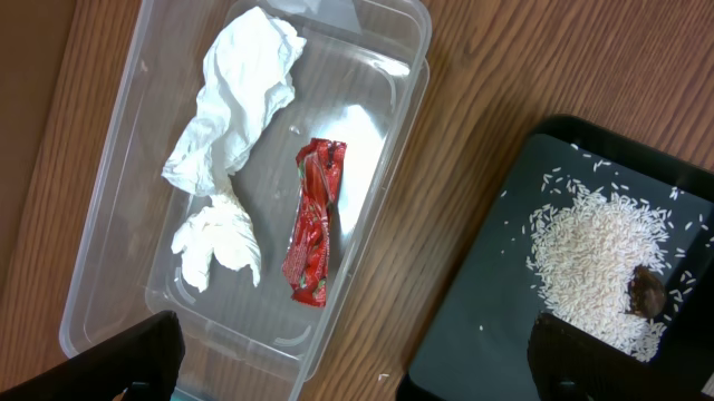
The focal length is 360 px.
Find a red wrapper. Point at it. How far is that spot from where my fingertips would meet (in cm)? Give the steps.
Where the fingertips would meet: pixel (352, 331), depth ≈ 9.5 cm
Red wrapper: pixel (320, 156), depth ≈ 30.7 cm
Ahead = object depth - fingertip depth = 30.7 - 9.5 = 21.2 cm
Right of the fingertips ≈ -2.8 cm
Down from the fingertips ≈ -7.1 cm
Straight-line distance = √(ahead² + right² + down²) = √(21.2² + (-2.8)² + (-7.1)²) = 22.5 cm
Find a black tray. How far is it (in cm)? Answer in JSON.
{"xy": [470, 365], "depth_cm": 32.0}
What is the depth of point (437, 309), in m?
0.32
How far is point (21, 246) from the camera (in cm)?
39.9
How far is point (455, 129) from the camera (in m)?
0.31
